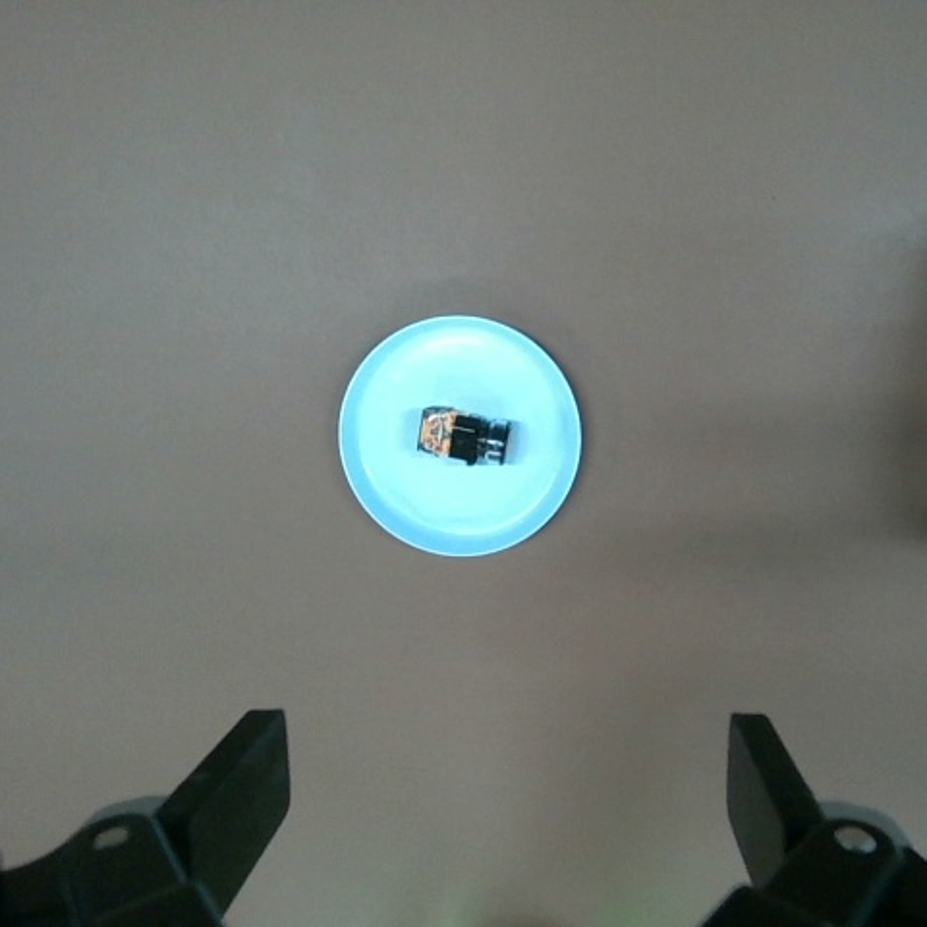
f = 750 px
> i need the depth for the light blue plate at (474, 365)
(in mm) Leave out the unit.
577
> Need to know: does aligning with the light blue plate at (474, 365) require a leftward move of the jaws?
yes
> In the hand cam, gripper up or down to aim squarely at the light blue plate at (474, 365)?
up
